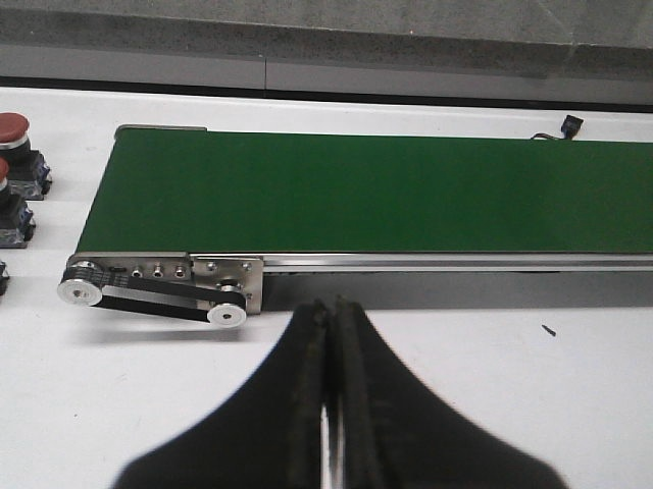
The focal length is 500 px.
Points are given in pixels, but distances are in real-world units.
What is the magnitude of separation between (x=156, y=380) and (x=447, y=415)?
1.075 ft

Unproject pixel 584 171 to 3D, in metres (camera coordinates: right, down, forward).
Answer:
(0.237, -0.046, 0.465)

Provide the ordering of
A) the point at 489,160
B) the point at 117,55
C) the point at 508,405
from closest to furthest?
the point at 508,405, the point at 489,160, the point at 117,55

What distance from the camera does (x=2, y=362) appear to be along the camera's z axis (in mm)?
354

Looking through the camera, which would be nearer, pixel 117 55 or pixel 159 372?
pixel 159 372

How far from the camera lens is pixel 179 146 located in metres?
0.438

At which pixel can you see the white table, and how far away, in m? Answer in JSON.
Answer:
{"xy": [510, 386], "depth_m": 0.380}

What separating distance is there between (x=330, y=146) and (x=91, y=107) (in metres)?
0.306

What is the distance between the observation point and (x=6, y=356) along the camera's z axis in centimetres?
35.7

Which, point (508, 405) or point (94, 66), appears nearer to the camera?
point (508, 405)

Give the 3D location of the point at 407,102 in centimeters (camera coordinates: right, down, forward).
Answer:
(10.5, -15.7, 65.8)

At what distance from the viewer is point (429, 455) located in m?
0.060

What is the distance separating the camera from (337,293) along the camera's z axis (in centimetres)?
42.8

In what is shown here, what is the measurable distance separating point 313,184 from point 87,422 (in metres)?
0.236

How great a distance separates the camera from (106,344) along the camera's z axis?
372 millimetres

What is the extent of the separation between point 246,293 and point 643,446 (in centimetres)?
30.4

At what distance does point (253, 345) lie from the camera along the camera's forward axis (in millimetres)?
383

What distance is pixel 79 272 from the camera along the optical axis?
326mm
